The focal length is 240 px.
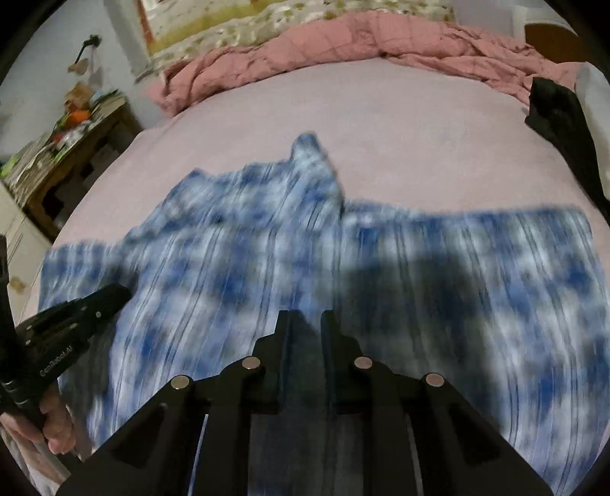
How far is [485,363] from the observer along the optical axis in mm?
81

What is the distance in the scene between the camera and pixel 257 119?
38.5 centimetres

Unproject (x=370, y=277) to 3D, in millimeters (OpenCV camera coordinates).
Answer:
(36, 11, 127)

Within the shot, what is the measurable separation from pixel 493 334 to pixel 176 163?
491 millimetres

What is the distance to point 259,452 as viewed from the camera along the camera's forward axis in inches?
3.19

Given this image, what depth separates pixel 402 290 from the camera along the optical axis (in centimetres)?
11.7

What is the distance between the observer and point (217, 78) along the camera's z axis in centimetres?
66.3

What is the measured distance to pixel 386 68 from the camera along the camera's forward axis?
0.478 m

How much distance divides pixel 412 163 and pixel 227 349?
0.233 meters

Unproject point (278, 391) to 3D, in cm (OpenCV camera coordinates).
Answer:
(-0.8, 4.1, 6.3)

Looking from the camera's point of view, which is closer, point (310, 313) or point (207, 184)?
point (310, 313)

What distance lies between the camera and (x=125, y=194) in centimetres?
38.2

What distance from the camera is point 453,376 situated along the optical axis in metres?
0.085

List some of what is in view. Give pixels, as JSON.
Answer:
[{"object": "cluttered wooden table", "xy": [72, 152]}]

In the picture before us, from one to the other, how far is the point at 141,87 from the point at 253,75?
999 mm

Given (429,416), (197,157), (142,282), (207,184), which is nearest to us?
(429,416)

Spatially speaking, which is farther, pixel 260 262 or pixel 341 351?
pixel 260 262

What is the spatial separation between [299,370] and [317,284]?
49 millimetres
